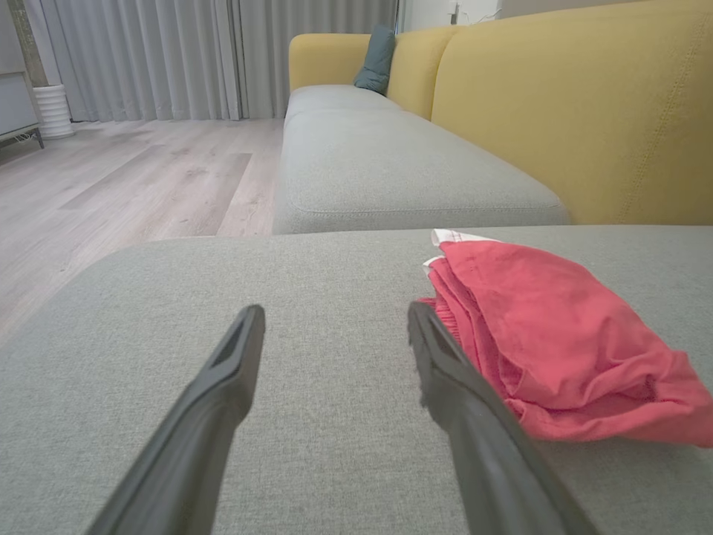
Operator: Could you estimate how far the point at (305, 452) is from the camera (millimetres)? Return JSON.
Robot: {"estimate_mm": 202}
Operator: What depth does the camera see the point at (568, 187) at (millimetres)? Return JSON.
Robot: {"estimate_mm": 767}
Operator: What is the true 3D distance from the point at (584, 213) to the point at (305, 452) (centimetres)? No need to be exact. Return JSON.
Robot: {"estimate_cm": 74}
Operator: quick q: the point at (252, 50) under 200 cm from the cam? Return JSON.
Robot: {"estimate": false}
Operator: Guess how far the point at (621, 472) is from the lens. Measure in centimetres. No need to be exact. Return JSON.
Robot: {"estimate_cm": 20}
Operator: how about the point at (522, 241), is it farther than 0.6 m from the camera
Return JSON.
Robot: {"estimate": false}
